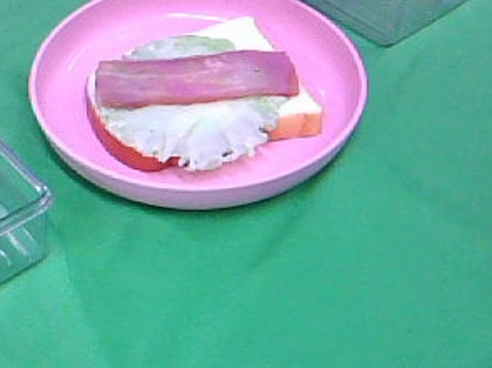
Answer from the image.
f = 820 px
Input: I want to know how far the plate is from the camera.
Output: Around 57.9 cm.
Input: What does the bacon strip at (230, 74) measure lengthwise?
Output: Around 12.5 cm.
